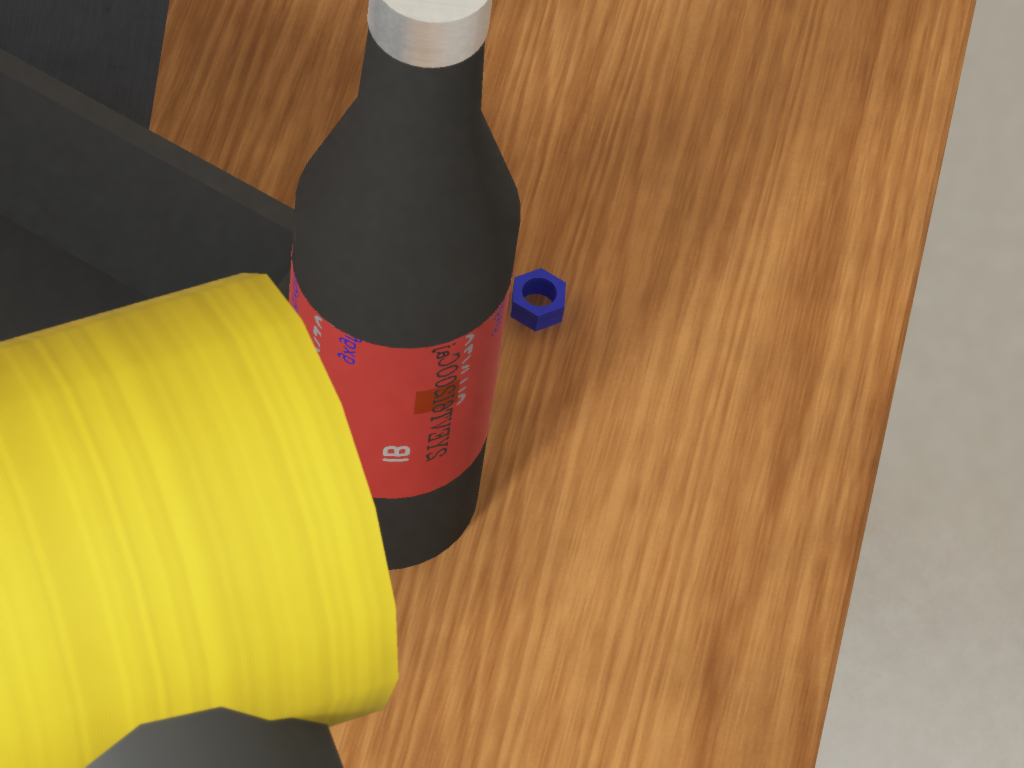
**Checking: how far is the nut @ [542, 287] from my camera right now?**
Approx. 104.8 cm

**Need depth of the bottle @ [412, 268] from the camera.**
Approx. 87.1 cm

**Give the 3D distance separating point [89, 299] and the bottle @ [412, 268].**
Approx. 19.1 cm

